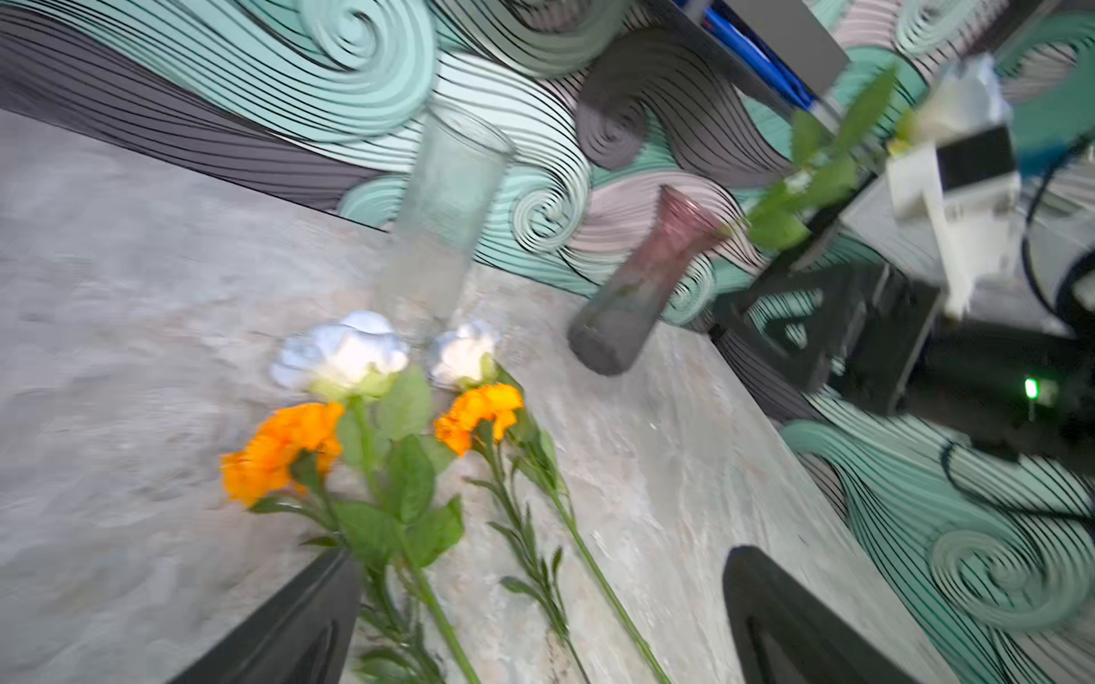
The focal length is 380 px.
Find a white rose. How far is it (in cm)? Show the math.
Pixel: (462, 352)
Opposite edges: (429, 354), (493, 355)
Span in pixels = sqrt((493 - 429)**2 + (355 - 354)**2) = 64 px
Physical span ~ 5.9 cm
Distance from the camera = focal length * physical span / span in pixels = 380 * 5.9 / 64 = 35.0 cm
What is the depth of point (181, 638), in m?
0.189
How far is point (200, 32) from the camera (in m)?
0.381
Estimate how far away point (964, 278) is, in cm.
20.4
